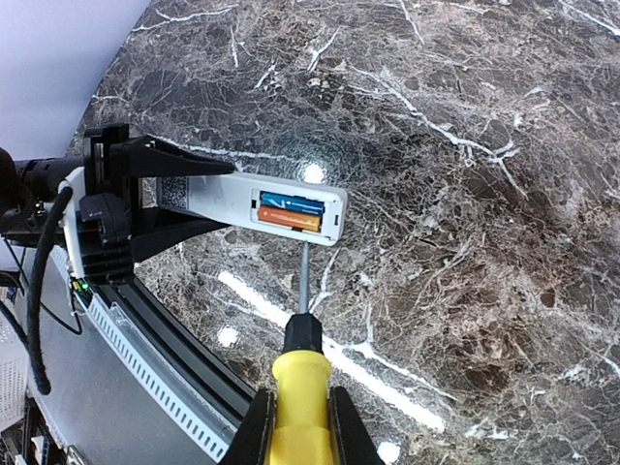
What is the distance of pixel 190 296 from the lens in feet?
1.255

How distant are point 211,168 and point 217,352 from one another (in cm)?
23.3

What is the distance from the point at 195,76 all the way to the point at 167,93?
56mm

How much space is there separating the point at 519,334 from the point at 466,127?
200mm

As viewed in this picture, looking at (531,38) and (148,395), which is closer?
(531,38)

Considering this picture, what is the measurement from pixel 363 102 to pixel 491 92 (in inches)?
5.33

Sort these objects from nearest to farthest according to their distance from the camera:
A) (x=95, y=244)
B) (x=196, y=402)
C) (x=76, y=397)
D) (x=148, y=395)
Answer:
1. (x=95, y=244)
2. (x=196, y=402)
3. (x=148, y=395)
4. (x=76, y=397)

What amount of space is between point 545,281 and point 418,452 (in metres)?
0.200

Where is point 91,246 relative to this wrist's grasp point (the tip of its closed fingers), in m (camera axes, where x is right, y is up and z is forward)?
(-0.091, 0.046, 0.030)

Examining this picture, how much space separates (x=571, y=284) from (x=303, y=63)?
37.0cm

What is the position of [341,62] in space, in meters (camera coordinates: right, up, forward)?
(0.046, 0.195, 0.343)

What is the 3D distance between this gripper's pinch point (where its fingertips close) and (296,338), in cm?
2.1

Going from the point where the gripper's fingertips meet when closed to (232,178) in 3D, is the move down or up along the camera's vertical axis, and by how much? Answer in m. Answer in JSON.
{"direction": "up", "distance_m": 0.089}

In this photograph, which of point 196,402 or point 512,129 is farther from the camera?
point 196,402

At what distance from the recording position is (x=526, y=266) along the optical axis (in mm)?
248

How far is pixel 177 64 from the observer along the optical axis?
17.90 inches

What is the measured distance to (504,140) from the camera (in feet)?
0.876

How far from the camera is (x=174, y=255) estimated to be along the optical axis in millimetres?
399

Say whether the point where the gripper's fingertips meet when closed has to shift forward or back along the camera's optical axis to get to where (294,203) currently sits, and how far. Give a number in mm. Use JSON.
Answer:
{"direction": "forward", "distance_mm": 120}

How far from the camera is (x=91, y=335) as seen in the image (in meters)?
0.456

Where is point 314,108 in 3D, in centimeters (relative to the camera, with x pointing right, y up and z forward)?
(1.5, 13.8, 34.9)

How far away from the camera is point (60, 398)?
49.0 cm

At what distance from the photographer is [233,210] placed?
0.747 ft

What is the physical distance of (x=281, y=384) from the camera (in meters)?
0.088

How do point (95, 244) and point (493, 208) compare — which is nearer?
point (95, 244)

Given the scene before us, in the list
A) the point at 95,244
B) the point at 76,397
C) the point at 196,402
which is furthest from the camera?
the point at 76,397

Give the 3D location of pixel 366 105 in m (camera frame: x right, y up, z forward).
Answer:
(0.069, 0.134, 0.325)
